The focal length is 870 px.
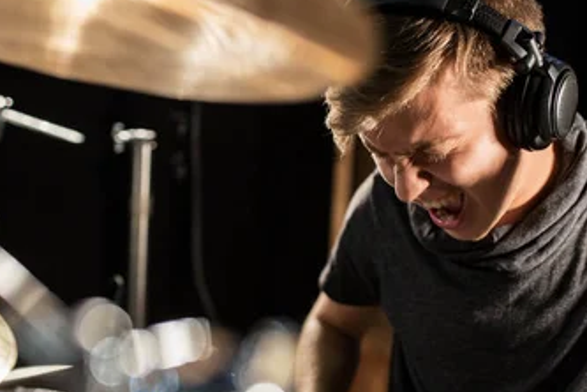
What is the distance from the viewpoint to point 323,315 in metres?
1.40

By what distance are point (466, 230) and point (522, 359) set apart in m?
0.19

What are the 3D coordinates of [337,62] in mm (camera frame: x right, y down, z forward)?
(29, -90, 589)

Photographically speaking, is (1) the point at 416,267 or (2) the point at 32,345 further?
(1) the point at 416,267

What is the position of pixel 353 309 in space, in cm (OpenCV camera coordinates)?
(9, 18, 138)

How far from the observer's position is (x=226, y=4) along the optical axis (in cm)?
56

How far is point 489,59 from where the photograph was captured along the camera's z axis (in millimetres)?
1022

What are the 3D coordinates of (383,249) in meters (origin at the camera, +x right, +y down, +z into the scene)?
(0.13, 0.08, 1.30)

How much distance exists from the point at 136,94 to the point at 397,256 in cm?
151

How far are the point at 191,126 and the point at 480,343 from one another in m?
1.41

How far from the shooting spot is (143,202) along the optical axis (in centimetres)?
211

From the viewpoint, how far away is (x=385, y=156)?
1070mm

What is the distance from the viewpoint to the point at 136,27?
0.68 metres

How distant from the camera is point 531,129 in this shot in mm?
1006

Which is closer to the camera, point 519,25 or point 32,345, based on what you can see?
point 32,345

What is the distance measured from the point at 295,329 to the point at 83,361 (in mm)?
2235

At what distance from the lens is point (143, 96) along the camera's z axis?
8.56 ft

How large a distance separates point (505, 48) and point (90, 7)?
0.52 m

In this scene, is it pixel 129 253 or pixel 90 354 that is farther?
pixel 129 253

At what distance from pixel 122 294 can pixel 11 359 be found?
4.25ft

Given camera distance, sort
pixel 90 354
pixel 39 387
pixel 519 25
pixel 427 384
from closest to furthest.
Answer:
pixel 90 354 → pixel 519 25 → pixel 427 384 → pixel 39 387

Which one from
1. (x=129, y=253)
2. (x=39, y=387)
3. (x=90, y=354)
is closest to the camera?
(x=90, y=354)

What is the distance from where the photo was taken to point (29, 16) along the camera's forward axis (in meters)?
0.74
